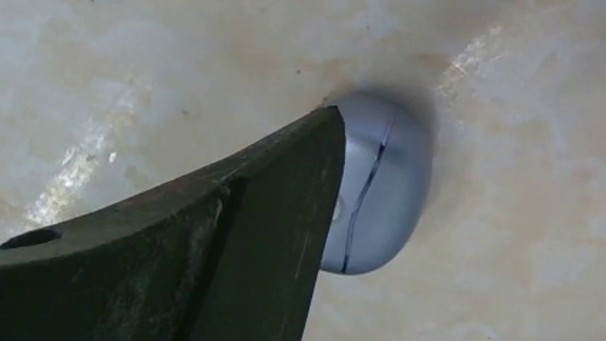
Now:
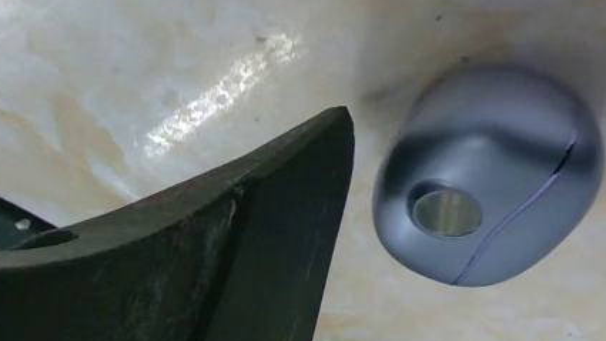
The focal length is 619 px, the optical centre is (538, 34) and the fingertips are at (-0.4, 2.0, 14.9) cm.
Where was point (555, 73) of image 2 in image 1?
[388, 95]
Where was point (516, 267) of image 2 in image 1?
[377, 262]
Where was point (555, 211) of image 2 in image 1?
[397, 200]
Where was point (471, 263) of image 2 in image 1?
[345, 263]
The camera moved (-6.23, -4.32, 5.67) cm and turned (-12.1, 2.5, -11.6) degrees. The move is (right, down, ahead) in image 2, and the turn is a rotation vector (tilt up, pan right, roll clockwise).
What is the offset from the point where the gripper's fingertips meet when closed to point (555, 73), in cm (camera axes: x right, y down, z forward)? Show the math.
Match in image 1: (388, 95)
Lens distortion: small
Corrected for the turn = (388, 95) rotated by (12.1, -2.5, 11.6) degrees = (362, -70)
Parallax in x = 362 - 555 = -193 px
Pixels from centre = 362 - 538 = -176 px
Depth = (focal length * move right - pixels from centre * move ahead) / parallax = (619 * (-6.23) - (-176) * 5.67) / (-193) = (-3856.37 - (-997.92)) / (-193) = -2858.45 / (-193) = 14.8 cm
Right of the camera = (x - centre x) * depth / focal length = (555 - 538) * 14.8 / 619 = 0.4 cm
Down from the camera = (y - centre y) * depth / focal length = (73 - 34) * 14.8 / 619 = 0.9 cm
Offset = (right, down, depth) - fingertips = (0.4, 0.9, 14.8) - (-0.4, 2.0, 14.9) = (0.8, -1.1, -0.1) cm
Is that point where the fingertips would close? maybe
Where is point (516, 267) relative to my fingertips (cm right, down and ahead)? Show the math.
Match in image 1: (377, 262)
Lens distortion: small
Corrected for the turn = (377, 262) rotated by (12.1, -2.5, 11.6) degrees = (328, 88)
Parallax in x = 328 - 516 = -188 px
Pixels from centre = 328 - 538 = -210 px
Depth = (focal length * move right - pixels from centre * move ahead) / parallax = (619 * (-6.23) - (-210) * 5.67) / (-188) = (-3856.37 - (-1190.7)) / (-188) = -2665.67 / (-188) = 14.2 cm
Right of the camera = (x - centre x) * depth / focal length = (516 - 538) * 14.2 / 619 = -0.5 cm
Down from the camera = (y - centre y) * depth / focal length = (267 - 34) * 14.2 / 619 = 5.3 cm
Offset = (right, down, depth) - fingertips = (-0.5, 5.3, 14.2) - (-0.4, 2.0, 14.9) = (-0.1, 3.3, -0.7) cm
Is that point where the fingertips would close? maybe
